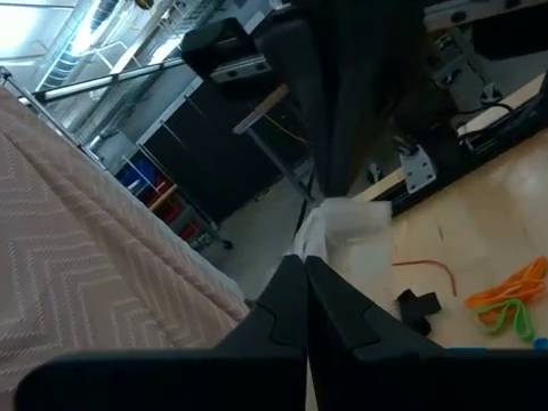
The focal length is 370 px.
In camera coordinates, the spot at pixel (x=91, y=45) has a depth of 4.45 m.
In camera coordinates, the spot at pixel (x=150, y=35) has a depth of 4.96 m.
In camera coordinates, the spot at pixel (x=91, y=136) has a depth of 5.29 m.
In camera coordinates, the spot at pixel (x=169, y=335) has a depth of 1.20 m.
